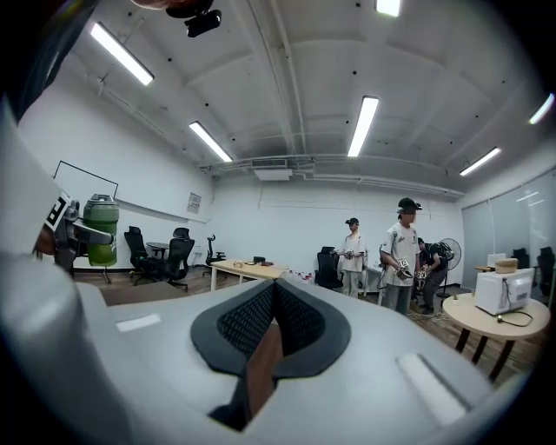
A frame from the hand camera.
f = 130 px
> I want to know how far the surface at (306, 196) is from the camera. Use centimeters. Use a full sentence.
The range from the camera to the surface at (306, 196) is 345.4cm.
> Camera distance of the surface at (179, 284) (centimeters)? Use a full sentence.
The surface at (179, 284) is at a depth of 205.0cm.
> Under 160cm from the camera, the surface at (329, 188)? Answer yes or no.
no
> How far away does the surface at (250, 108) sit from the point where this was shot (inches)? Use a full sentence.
The surface at (250, 108) is at a depth of 80.2in.
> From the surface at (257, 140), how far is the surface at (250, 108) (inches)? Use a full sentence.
Going straight from the surface at (257, 140) to the surface at (250, 108) covers 35.2in.
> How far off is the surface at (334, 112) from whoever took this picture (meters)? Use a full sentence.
The z-distance from the camera to the surface at (334, 112) is 2.028m.
